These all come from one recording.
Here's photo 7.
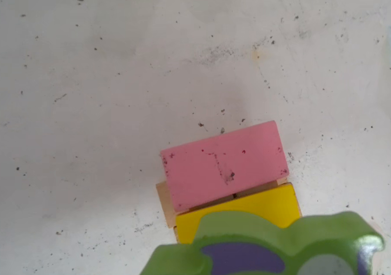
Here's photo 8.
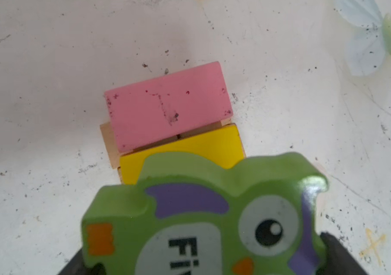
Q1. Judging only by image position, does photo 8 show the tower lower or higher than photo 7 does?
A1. higher

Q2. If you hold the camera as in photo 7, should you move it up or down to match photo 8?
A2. down

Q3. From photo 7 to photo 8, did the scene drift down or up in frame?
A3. up

